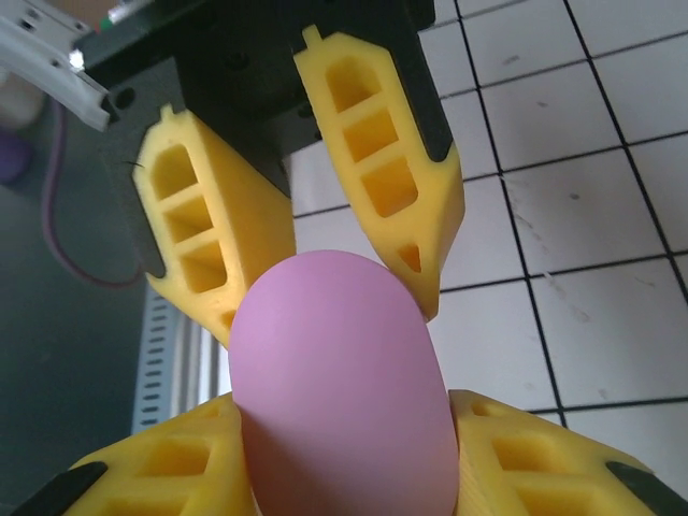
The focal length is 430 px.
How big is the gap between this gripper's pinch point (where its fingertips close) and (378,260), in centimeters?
28.8

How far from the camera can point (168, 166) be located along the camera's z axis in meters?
0.100

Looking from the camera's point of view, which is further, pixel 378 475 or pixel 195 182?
pixel 195 182

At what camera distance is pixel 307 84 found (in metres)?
0.092

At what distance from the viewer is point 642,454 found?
0.064 m

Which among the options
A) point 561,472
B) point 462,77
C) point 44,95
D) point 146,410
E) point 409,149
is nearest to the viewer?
point 561,472

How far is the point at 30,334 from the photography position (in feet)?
1.553

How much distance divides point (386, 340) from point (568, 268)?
0.302 meters

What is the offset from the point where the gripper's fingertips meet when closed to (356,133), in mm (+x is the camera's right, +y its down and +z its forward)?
(1, -63, 0)

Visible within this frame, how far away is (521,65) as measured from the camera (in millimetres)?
409

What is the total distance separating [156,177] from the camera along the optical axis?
9.9cm

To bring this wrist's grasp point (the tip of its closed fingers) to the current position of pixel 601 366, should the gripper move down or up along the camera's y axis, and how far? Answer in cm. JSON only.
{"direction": "down", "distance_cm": 3.9}

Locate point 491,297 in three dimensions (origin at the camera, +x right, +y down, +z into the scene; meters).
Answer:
(0.118, 0.028, 0.337)

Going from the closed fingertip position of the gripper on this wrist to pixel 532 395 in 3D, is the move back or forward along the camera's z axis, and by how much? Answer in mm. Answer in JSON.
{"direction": "forward", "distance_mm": 211}

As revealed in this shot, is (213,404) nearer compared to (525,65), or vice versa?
(213,404)

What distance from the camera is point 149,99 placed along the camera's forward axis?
3.92 inches

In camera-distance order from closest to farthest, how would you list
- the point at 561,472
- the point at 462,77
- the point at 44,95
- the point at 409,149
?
the point at 561,472, the point at 409,149, the point at 462,77, the point at 44,95

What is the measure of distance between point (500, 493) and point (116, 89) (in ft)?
0.384

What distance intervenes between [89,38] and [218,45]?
1.32 inches

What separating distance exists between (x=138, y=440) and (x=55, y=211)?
572mm

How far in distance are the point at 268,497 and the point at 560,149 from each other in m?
0.379

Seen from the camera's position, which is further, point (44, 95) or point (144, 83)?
point (44, 95)

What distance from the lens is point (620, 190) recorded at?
13.28 inches

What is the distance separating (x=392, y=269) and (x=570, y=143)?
346 millimetres

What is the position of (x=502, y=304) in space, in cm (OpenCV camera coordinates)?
(12.5, 3.3, 33.3)

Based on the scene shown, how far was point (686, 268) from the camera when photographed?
30.4 cm

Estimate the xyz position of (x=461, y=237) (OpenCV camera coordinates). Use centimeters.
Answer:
(10.1, -2.2, 36.3)
